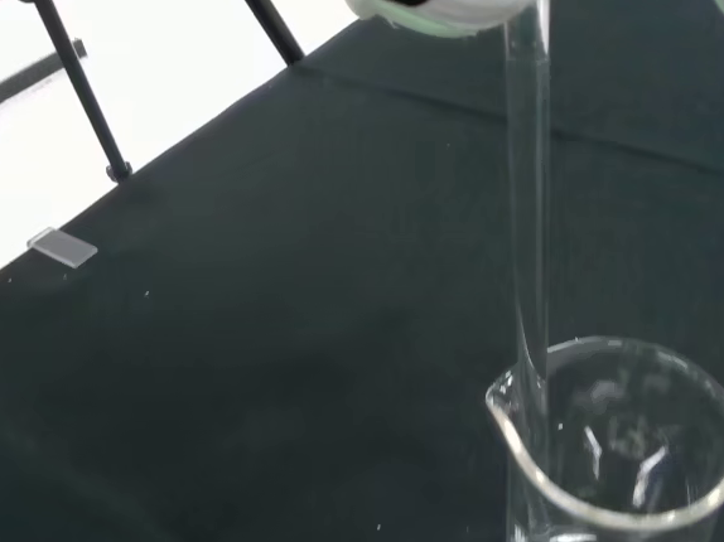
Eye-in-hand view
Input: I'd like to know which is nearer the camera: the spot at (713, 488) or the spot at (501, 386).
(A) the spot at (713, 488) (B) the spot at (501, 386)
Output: A
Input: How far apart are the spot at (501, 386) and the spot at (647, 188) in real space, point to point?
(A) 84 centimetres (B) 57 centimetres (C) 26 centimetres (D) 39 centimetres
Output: C
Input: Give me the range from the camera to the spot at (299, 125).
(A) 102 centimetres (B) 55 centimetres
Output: B
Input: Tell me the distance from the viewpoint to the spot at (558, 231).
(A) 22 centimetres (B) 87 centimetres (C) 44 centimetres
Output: C
